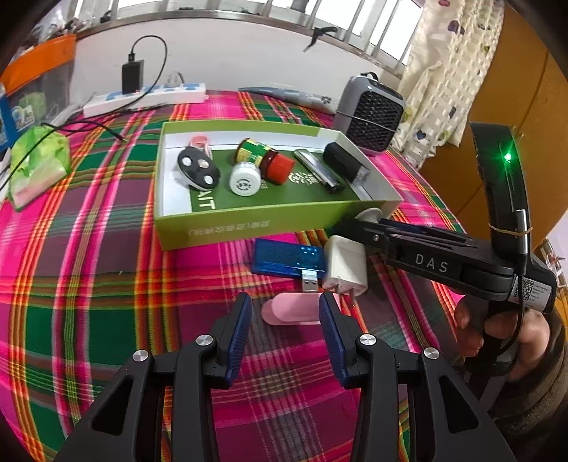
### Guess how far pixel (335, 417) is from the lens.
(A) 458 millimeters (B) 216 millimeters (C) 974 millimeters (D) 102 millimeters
D

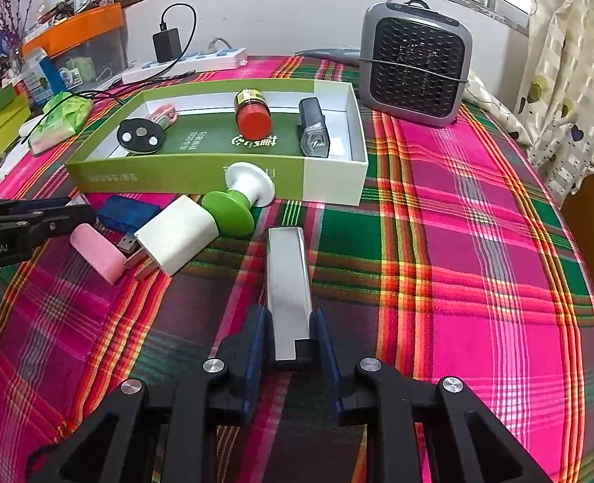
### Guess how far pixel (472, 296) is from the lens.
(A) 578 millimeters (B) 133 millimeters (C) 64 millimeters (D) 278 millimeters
B

